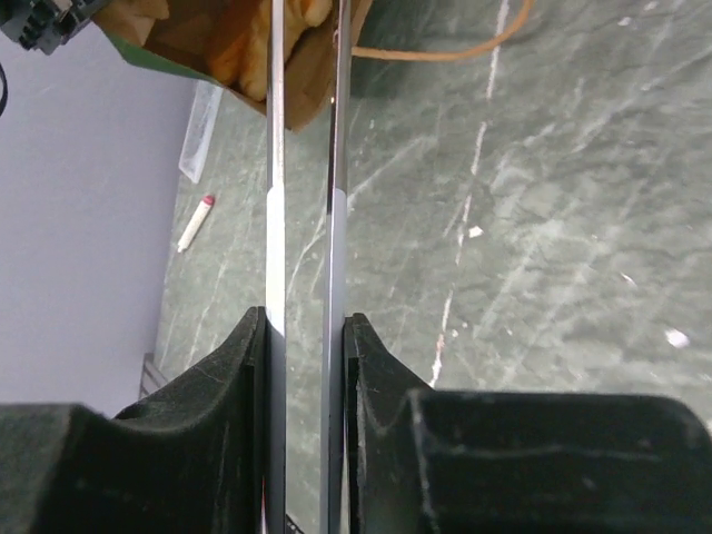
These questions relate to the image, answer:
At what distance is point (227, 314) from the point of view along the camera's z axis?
0.516m

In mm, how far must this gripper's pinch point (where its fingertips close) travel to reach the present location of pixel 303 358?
259

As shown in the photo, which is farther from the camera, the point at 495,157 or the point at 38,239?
the point at 38,239

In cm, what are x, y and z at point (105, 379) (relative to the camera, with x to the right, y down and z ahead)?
(-36.1, 16.2, 67.4)

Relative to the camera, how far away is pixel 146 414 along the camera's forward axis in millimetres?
72

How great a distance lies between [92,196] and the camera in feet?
2.031

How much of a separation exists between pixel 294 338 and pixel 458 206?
0.194 metres

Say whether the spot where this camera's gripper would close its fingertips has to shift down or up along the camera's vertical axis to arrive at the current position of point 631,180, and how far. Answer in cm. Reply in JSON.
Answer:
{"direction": "up", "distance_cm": 5.6}

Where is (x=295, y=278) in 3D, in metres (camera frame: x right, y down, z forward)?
(-0.054, 0.010, 0.420)

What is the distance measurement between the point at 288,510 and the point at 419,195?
27.8 cm

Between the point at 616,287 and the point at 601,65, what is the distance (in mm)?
106

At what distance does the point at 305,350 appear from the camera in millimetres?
399

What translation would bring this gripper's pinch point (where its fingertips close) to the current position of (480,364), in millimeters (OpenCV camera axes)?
(81, 36, 122)

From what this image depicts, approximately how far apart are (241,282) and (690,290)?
392 mm

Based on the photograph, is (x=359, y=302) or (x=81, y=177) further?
(x=81, y=177)

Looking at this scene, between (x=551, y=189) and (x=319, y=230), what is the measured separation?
19.8cm

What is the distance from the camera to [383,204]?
34.2cm

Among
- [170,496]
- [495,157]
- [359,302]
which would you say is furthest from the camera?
[359,302]

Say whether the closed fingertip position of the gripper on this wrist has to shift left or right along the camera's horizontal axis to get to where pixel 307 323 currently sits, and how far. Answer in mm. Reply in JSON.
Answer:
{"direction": "left", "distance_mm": 28}

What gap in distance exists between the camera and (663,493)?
0.031m

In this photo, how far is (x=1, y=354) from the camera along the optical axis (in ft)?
1.922

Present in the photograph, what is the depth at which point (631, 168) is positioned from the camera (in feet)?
0.720

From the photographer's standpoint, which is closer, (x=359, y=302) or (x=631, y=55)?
(x=631, y=55)

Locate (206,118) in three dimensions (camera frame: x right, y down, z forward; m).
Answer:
(-0.192, -0.190, 0.606)

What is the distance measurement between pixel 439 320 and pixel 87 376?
0.575 metres

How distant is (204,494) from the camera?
63 mm

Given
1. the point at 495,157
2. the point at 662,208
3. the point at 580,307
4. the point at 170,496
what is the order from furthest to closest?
the point at 495,157, the point at 580,307, the point at 662,208, the point at 170,496
